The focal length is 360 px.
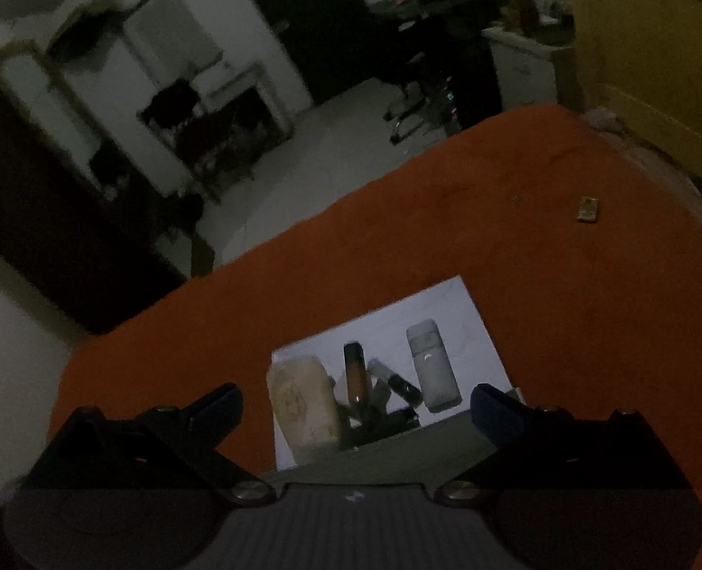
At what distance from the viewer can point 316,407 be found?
506 millimetres

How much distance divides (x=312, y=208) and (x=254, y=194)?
2.374 ft

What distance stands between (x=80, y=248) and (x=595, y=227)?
1.912 m

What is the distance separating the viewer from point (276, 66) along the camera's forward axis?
2.769 m

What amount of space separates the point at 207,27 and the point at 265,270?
2879 millimetres

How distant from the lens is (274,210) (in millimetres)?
2284

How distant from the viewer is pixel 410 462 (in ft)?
1.319

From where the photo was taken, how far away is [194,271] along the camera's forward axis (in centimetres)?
200.5

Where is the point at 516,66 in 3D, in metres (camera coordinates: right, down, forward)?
(0.543, -0.749, 0.956)

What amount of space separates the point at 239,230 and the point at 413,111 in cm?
141.9

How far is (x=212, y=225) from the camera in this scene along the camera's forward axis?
2.621 metres

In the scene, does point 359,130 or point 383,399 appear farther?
point 359,130

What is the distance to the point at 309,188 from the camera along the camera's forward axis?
7.366ft

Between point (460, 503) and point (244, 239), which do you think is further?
point (244, 239)

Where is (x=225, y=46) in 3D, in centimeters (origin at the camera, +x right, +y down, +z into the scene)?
(-112.9, -213.8, 255.1)

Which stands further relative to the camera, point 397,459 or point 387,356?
point 387,356

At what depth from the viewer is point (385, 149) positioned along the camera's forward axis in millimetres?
2130

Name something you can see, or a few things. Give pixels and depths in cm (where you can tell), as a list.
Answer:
- pale grey case (432, 368): 49.9 cm
- shallow white box (470, 315): 53.5 cm
- beige packet (302, 406): 51.1 cm
- orange cloth (552, 291)
- brown tube (356, 377): 51.3 cm
